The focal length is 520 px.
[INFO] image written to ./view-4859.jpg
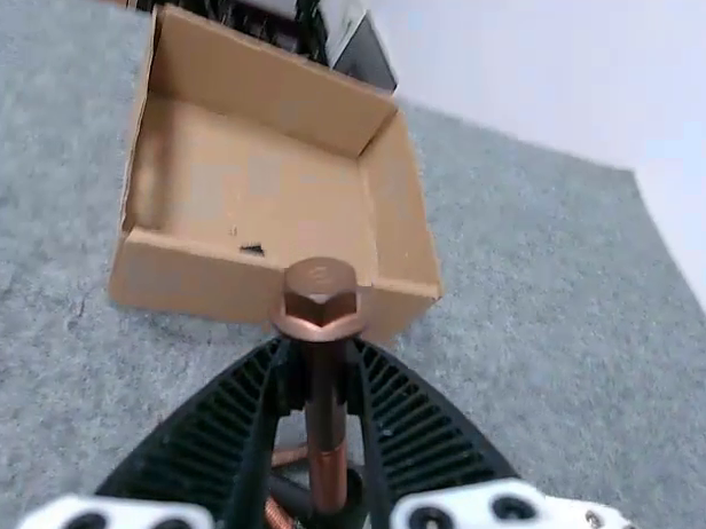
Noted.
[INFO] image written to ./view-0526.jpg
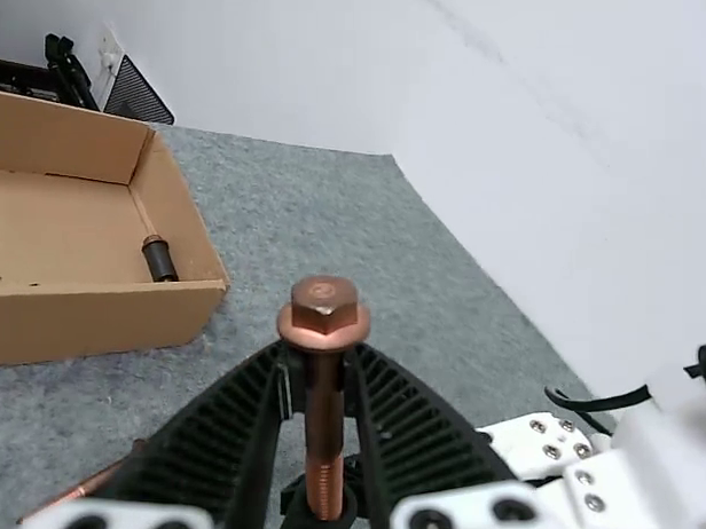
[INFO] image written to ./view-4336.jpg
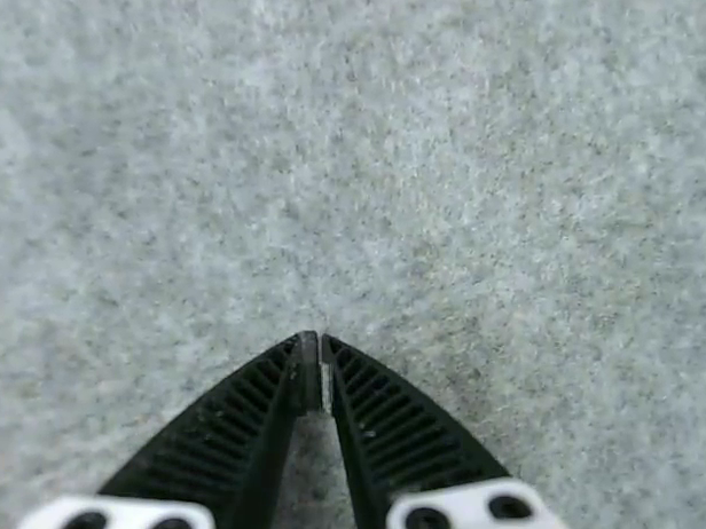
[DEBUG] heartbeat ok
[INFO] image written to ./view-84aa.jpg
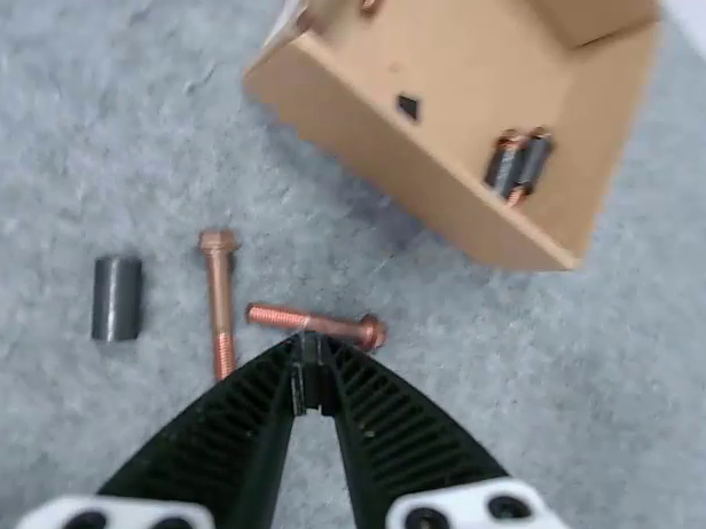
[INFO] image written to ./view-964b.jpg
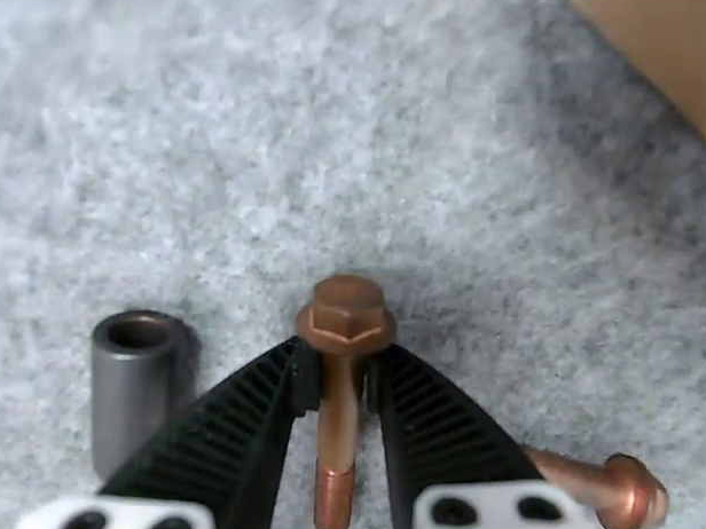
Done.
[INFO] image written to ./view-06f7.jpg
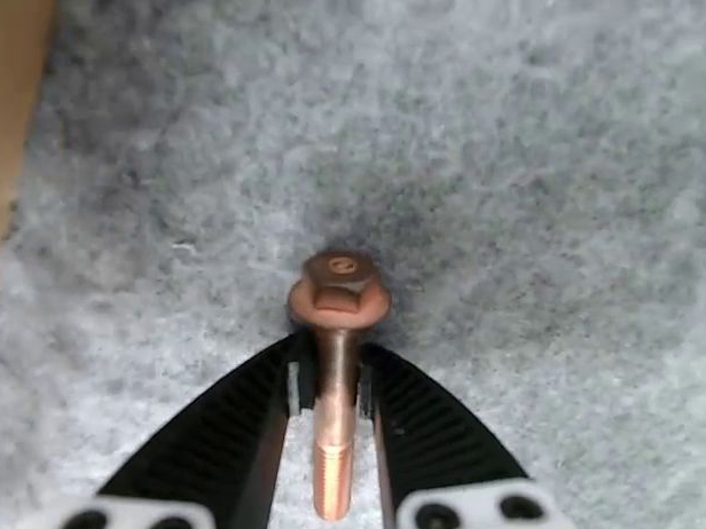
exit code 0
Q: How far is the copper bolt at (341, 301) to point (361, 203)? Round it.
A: Just about 2 centimetres.
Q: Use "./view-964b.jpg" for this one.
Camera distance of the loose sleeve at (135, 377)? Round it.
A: That's 11 centimetres.
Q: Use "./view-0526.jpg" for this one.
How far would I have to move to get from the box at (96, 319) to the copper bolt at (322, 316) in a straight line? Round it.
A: Around 23 centimetres.
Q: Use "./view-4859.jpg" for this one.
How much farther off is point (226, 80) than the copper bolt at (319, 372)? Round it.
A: The gap is 24 centimetres.
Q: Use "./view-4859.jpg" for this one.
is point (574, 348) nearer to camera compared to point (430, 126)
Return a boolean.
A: True
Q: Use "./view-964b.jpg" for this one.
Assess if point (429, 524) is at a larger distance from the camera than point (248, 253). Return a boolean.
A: False
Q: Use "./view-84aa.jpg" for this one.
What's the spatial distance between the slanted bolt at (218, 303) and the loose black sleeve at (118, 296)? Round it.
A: Somewhere around 4 centimetres.
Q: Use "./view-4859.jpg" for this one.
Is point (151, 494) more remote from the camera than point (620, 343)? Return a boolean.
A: False
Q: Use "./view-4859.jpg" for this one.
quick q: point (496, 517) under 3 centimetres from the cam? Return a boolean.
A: False
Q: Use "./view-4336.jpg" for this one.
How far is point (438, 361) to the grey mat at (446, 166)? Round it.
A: Just about 4 centimetres.
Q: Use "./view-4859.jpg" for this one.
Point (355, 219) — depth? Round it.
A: Its depth is about 41 centimetres.
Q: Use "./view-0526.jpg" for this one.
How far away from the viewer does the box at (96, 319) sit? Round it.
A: Roughly 29 centimetres from the viewpoint.
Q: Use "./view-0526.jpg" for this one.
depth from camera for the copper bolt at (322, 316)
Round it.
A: About 12 centimetres.
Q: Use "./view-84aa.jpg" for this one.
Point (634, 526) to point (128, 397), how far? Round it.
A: Approximately 36 centimetres.
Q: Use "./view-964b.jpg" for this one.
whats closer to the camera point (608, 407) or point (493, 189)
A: point (493, 189)
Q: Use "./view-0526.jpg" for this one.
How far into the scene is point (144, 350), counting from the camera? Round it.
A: Looks like 36 centimetres.
